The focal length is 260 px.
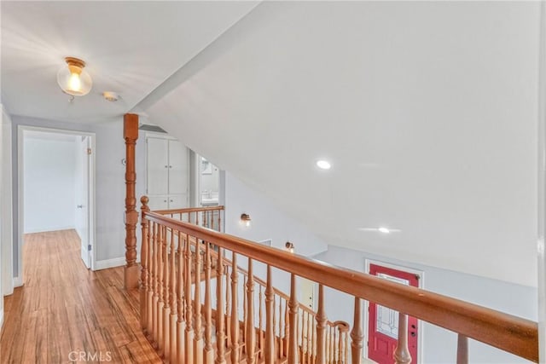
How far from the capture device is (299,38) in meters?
1.51

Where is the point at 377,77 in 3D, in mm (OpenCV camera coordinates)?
(638, -640, 1577)

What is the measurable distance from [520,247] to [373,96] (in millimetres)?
2248

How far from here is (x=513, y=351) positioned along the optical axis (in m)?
0.50

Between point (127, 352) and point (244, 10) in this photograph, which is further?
point (127, 352)

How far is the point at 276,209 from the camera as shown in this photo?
16.4 ft

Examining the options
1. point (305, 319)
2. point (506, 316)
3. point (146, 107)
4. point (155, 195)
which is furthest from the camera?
point (155, 195)

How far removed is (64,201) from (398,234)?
24.2ft

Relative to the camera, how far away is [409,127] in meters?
1.80

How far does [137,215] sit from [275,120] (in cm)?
196

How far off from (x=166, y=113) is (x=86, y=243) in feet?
7.79

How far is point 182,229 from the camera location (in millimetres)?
1549

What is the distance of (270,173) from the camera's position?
329 cm

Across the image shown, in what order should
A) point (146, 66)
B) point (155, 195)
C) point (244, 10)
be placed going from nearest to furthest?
point (244, 10)
point (146, 66)
point (155, 195)

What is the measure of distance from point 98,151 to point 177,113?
5.23ft

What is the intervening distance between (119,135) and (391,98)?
370 centimetres

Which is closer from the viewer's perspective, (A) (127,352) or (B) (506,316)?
(B) (506,316)

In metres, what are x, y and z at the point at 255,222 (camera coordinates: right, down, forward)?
(-0.32, 0.74, 4.67)

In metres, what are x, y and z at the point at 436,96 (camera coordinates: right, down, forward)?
(0.97, -0.51, 1.53)

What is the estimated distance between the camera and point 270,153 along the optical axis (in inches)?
112

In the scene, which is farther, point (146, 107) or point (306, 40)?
point (146, 107)

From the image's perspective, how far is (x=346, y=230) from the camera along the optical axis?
13.4 ft

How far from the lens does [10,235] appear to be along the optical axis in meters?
2.89
